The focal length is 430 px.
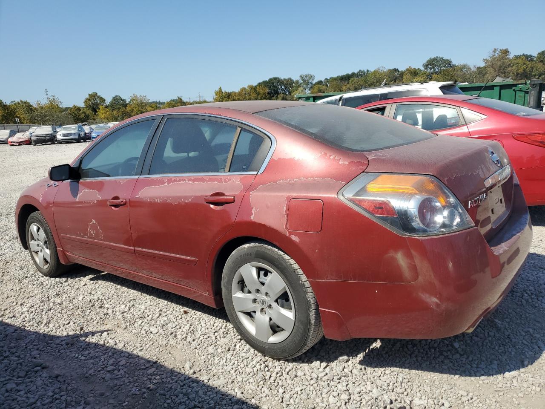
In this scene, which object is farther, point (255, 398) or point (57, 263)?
point (57, 263)

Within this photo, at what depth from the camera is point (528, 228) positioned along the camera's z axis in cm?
277

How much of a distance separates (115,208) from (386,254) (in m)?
2.29

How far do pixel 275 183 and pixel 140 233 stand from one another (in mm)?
1344

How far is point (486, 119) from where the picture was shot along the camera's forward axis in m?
4.90

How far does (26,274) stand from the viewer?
4.62 meters

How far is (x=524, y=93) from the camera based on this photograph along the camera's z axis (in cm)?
1161

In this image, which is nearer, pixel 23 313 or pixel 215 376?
pixel 215 376

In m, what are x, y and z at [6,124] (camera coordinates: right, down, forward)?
(-42.28, -12.67, 67.81)

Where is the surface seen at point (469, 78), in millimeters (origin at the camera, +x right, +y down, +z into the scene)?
(31993, -20397, 69250)

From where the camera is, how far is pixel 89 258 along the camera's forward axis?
393 centimetres

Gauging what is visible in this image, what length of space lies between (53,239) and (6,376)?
1763mm

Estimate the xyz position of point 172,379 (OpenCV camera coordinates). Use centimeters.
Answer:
(-61, 107, 262)

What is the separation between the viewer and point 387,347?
2.78 m

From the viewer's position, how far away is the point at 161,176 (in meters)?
3.24

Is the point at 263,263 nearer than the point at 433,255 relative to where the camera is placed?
No

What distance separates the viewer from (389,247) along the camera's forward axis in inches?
82.7

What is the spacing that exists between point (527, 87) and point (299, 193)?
465 inches

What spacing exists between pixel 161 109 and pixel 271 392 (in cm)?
238

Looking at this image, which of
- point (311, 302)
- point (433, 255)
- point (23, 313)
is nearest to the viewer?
point (433, 255)

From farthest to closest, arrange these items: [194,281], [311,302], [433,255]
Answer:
[194,281] > [311,302] > [433,255]

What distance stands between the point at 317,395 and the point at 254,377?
419 millimetres

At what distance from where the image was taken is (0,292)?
4.19 meters
